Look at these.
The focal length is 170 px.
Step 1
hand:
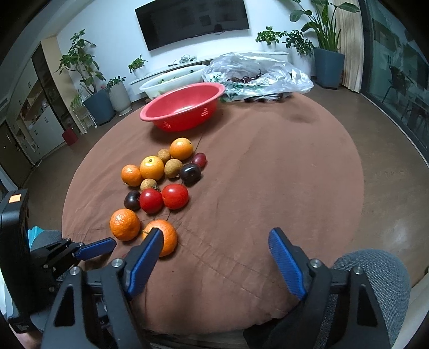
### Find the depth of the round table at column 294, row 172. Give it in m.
Around 0.203 m

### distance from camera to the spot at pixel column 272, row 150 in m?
Around 0.237 m

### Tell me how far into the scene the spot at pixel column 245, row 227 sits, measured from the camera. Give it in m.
Around 0.169 m

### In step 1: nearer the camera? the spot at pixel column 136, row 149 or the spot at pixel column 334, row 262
The spot at pixel column 334, row 262

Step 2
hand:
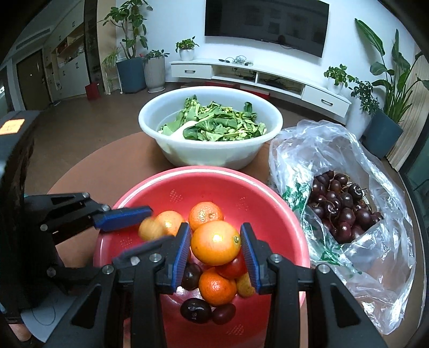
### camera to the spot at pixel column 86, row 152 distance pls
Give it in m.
Around 1.043 m

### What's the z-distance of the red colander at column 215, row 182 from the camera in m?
Around 0.186 m

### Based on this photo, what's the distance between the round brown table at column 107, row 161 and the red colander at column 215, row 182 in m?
Around 0.233 m

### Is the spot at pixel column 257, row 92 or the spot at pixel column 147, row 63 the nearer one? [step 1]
The spot at pixel column 257, row 92

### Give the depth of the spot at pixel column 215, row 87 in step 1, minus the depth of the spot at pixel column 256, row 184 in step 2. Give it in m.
0.155 m

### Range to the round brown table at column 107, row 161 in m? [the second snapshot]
Around 0.272 m

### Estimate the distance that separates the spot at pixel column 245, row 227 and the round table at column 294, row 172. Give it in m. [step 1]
Around 0.104 m

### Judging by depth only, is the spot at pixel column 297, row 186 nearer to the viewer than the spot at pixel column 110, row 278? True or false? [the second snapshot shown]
False

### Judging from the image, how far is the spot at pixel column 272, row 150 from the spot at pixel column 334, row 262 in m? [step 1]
Around 0.178 m

